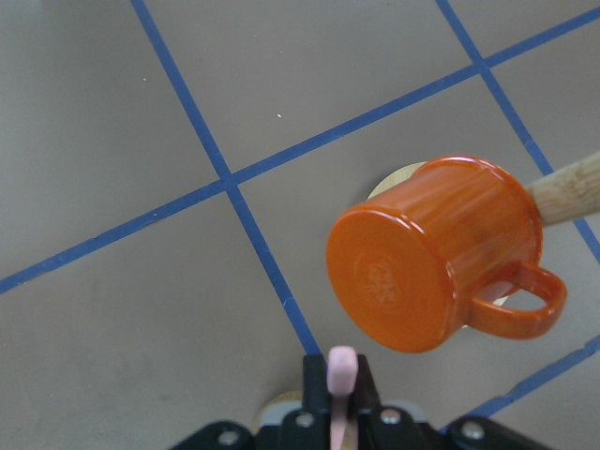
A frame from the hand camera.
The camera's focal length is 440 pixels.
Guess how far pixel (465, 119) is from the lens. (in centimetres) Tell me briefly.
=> Pixel (465, 119) is at a depth of 35.6 centimetres.
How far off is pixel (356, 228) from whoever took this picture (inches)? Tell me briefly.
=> In camera coordinates, pixel (356, 228) has a depth of 7.0 inches.
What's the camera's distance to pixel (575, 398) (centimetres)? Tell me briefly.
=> In this image, the depth of pixel (575, 398) is roughly 32.0 centimetres.
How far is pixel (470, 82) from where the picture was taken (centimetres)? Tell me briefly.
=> The distance between the lens and pixel (470, 82) is 36.3 centimetres.
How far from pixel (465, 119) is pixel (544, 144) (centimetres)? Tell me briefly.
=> From pixel (544, 144) to pixel (465, 119) it is 6.8 centimetres.
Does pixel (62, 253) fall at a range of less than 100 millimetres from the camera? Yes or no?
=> no
